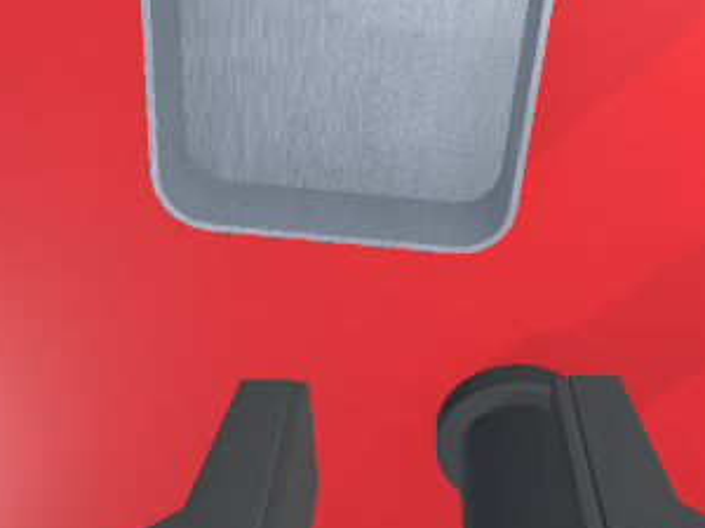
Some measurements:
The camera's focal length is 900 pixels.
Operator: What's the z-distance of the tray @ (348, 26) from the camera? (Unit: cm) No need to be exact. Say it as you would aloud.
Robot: forty centimetres
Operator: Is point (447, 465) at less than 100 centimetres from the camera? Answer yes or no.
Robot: yes
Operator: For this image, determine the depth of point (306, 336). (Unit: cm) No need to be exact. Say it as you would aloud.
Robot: forty-eight centimetres
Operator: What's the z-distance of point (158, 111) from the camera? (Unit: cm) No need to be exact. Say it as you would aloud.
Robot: thirty-eight centimetres
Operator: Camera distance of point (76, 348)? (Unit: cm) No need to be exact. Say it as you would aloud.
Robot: fifty centimetres
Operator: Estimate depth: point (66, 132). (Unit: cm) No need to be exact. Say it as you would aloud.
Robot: forty-four centimetres
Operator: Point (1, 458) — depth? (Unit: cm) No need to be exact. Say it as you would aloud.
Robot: fifty-four centimetres
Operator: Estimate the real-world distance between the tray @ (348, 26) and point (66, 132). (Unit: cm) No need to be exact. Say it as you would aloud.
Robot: fourteen centimetres
